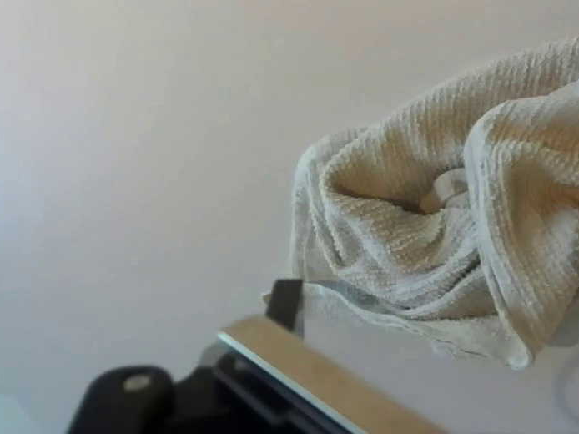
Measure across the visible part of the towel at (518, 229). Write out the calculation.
Physical span: about 15.3 cm
Endpoints: (450, 81), (560, 320)
Apparent span = sqrt((560 - 450)^2 + (320 - 81)^2) = 263 px
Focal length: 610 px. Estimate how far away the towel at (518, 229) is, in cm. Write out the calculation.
Depth = focal length * physical span / apparent span = 610 * 15.3 / 263 = 35.5 cm
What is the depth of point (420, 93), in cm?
39.3
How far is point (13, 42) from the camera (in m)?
0.513
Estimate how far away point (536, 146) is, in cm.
33.4
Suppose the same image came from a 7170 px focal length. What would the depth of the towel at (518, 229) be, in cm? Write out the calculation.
Depth = focal length * physical span / apparent span = 7170 * 15.3 / 263 = 417.1 cm
